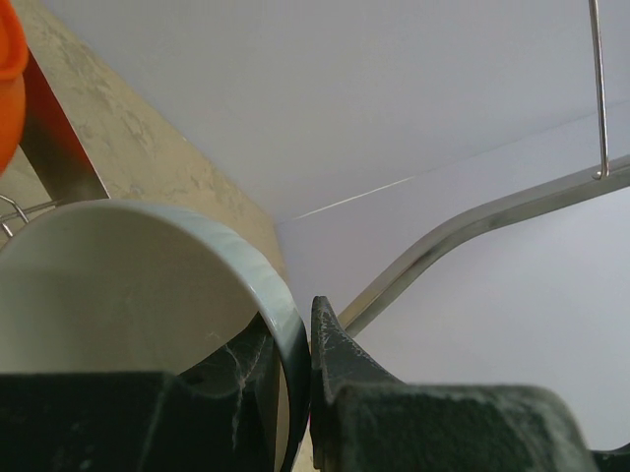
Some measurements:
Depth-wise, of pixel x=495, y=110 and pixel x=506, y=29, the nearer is pixel x=506, y=29.
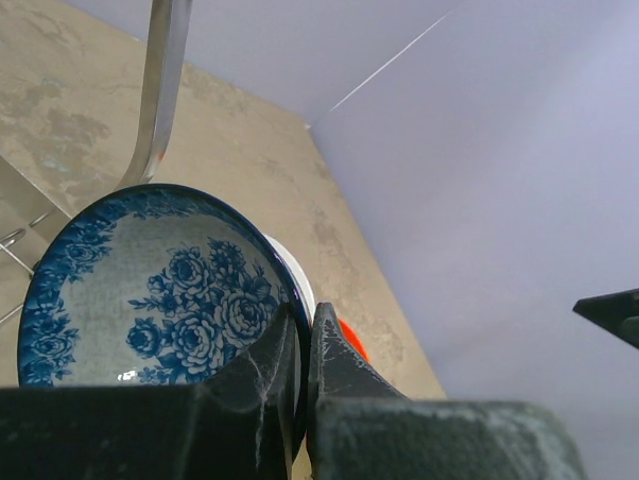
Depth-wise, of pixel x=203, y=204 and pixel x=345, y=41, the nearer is pixel x=203, y=204.
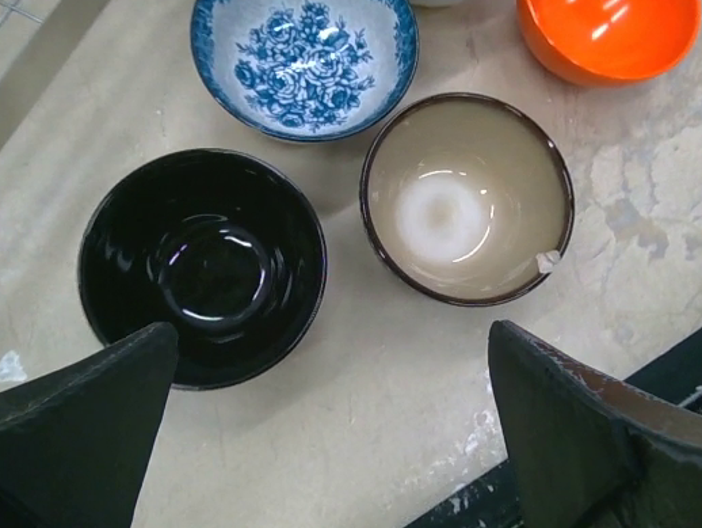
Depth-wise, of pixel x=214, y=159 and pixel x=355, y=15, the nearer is pixel x=214, y=159.
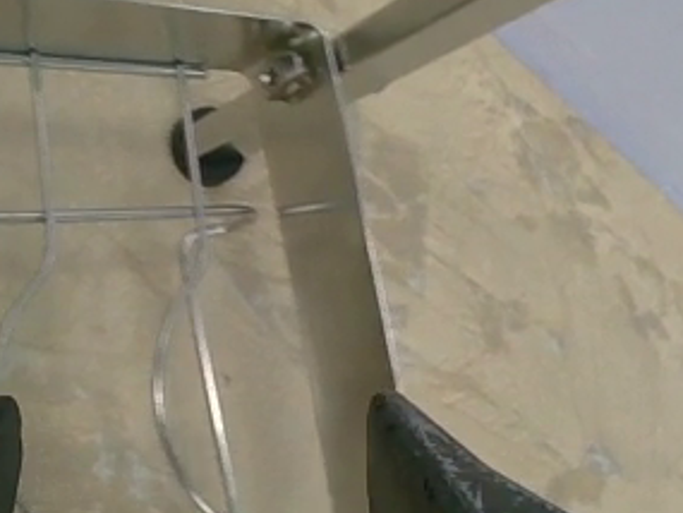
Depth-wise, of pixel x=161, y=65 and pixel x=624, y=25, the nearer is pixel x=161, y=65.
